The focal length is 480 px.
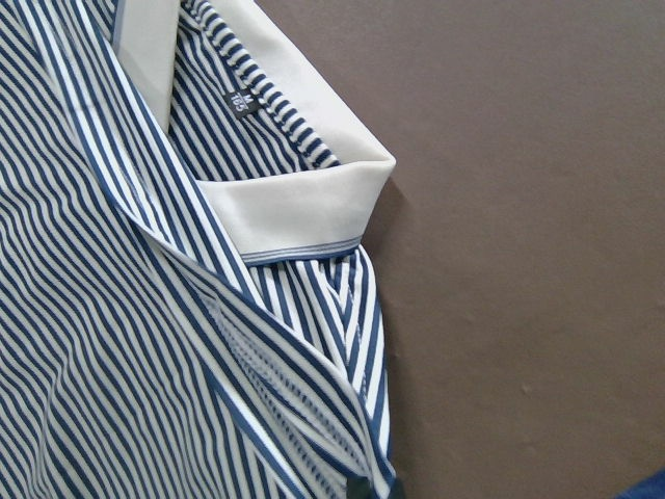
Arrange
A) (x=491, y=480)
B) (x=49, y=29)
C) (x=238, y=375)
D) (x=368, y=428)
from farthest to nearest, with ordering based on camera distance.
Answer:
(x=49, y=29)
(x=491, y=480)
(x=238, y=375)
(x=368, y=428)

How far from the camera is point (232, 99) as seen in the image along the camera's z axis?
0.749ft

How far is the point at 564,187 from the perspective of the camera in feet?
0.700

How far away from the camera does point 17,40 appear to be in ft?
0.824

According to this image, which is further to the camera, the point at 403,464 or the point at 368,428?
the point at 403,464

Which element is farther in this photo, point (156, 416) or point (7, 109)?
point (7, 109)

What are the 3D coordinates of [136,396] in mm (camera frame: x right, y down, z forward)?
(-89, 67, 216)

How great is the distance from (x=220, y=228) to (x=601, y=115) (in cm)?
17.4

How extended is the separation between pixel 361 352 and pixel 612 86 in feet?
0.531

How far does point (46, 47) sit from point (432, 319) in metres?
0.230

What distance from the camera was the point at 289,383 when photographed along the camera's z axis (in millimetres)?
179

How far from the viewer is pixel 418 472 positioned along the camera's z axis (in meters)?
0.216

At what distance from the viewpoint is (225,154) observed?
0.747ft

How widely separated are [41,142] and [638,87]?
28.4 cm

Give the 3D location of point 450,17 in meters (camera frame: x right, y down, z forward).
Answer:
(0.056, -0.111, 0.230)

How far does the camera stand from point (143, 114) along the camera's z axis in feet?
0.727

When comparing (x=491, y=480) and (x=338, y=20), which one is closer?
(x=491, y=480)

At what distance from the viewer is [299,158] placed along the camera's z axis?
21.5 centimetres

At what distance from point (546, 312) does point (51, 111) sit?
0.841ft

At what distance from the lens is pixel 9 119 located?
0.817 ft

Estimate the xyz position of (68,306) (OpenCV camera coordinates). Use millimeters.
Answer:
(-129, 28, 232)

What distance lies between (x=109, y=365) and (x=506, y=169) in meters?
0.202

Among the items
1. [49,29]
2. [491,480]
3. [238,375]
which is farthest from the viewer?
[49,29]
